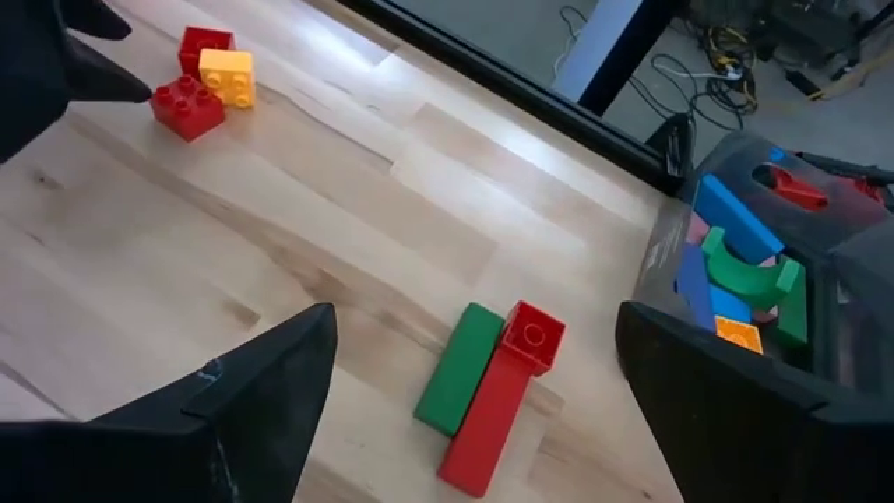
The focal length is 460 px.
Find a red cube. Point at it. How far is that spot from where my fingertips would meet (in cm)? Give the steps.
Where the fingertips would meet: pixel (489, 325), depth ≈ 10.9 cm
Red cube: pixel (532, 329), depth ≈ 27.2 cm
Ahead = object depth − fingertip depth = 27.2 − 10.9 = 16.3 cm
Right of the fingertips ≈ 4.2 cm
Down from the fingertips ≈ 3.0 cm
Total distance = √(ahead² + right² + down²) = √(16.3² + 4.2² + 3.0²) = 17.1 cm
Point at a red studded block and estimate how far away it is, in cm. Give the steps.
Location: (187, 106)
Opposite edges: (170, 127), (204, 88)
Size in the image = √((204 − 170)² + (127 − 88)²) = 52 px
Physical size ≈ 3.4 cm
Depth = focal length × physical size / size in the image = 460 × 3.4 / 52 = 30.1 cm
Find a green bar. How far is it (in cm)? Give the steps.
Location: (449, 393)
Opposite edges: (433, 426), (489, 311)
Size in the image = √((489 − 433)² + (426 − 311)²) = 128 px
Physical size ≈ 7.4 cm
Depth = focal length × physical size / size in the image = 460 × 7.4 / 128 = 26.6 cm
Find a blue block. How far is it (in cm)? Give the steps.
Location: (749, 238)
Opposite edges: (698, 188), (768, 257)
Size in the image = √((768 − 698)² + (257 − 188)²) = 98 px
Physical size ≈ 6.9 cm
Depth = focal length × physical size / size in the image = 460 × 6.9 / 98 = 32.4 cm
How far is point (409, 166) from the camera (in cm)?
33.9
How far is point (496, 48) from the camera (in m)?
1.831
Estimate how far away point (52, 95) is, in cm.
17.1
